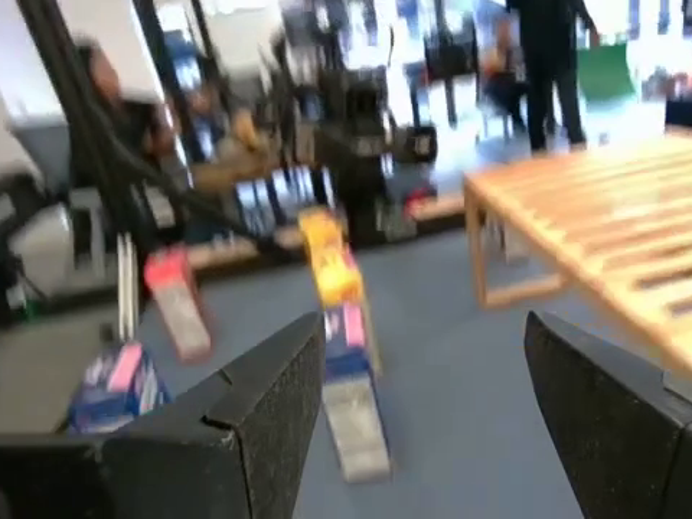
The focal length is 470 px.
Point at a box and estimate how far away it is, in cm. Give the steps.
Position in the image: (121, 391)
Endpoints: (69, 410), (154, 368)
Size in pixels = sqrt((154 - 69)**2 + (410 - 368)**2) = 95 px
Physical size ~ 7.0 cm
Depth = focal length * physical size / size in pixels = 470 * 7.0 / 95 = 34.6 cm
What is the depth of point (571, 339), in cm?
8.7
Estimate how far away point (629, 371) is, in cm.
7.3
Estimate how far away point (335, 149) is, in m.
0.559
